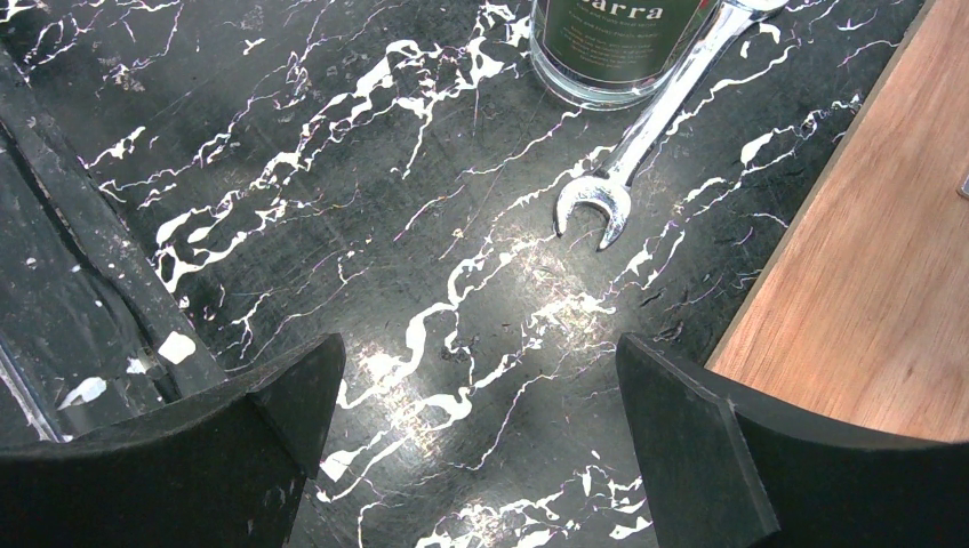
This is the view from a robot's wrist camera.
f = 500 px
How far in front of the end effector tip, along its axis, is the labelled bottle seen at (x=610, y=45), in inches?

6.1 in

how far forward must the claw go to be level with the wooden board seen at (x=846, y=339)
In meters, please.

0.066 m

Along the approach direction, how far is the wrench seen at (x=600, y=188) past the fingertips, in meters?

0.152 m

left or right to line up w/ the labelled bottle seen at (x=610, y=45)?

Right

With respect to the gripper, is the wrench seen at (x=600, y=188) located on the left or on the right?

Right

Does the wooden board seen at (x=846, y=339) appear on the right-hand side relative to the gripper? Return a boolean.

True

